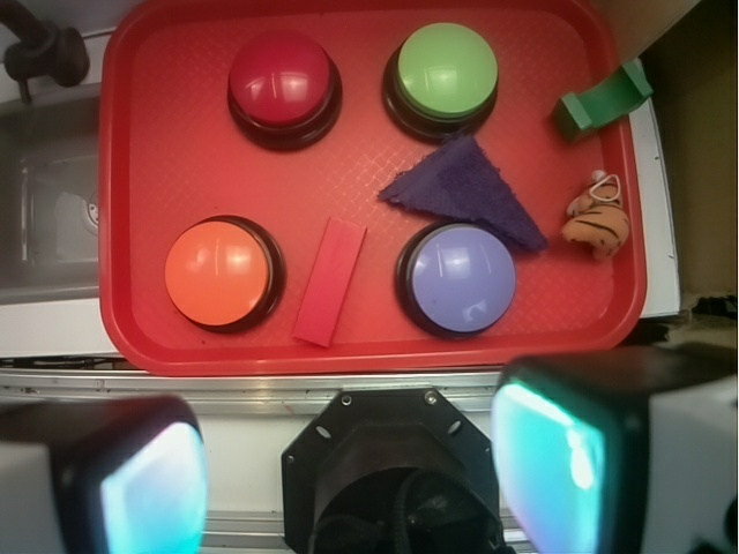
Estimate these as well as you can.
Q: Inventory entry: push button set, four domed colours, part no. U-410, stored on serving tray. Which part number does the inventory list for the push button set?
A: U-410
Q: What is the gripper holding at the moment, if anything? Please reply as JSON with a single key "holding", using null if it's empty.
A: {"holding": null}
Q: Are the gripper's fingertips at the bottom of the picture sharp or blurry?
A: They are blurry.
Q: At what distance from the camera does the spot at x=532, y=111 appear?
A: Estimated at 29.6 centimetres.
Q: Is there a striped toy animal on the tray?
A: Yes, there is.
